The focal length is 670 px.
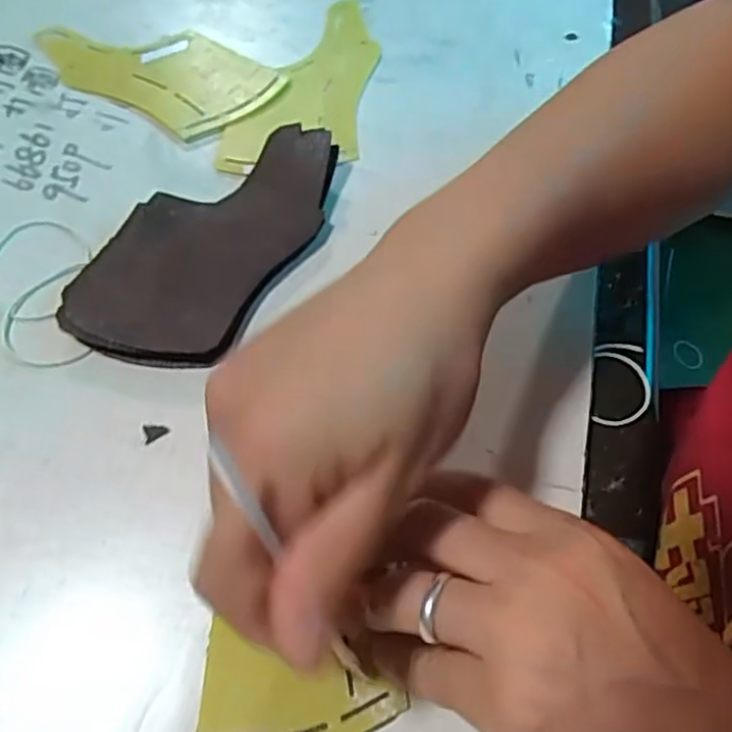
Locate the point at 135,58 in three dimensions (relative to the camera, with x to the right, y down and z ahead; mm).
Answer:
(-138, -183, 397)

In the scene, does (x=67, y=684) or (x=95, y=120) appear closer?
(x=67, y=684)

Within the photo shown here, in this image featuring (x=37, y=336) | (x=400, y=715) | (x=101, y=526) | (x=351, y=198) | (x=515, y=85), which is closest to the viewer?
(x=400, y=715)

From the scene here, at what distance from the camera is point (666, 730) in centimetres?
17.5

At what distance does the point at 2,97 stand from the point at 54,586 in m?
0.286

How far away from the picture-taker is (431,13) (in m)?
0.422

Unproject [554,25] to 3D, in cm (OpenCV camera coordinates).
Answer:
(11.9, -21.5, 42.1)

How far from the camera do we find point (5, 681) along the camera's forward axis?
0.242 metres

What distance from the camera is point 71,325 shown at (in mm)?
300

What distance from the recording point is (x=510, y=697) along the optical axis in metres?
0.179

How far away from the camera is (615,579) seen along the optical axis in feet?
0.661

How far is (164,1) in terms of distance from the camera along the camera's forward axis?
428 mm

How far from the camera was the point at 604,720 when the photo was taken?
0.175 meters

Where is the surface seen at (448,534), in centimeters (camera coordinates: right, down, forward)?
(2.6, 5.4, 21.4)

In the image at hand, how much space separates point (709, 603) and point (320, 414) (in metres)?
0.171

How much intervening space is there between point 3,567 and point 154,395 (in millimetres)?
89

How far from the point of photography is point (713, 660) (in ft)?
0.631

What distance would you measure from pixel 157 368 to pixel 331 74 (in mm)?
213

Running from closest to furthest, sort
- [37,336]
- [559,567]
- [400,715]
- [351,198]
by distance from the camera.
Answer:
1. [559,567]
2. [400,715]
3. [37,336]
4. [351,198]

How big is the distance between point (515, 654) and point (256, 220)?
23.1 cm

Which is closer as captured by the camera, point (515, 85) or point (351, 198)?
point (351, 198)

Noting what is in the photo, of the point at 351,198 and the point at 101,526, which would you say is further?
the point at 351,198

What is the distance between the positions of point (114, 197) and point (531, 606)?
0.286m
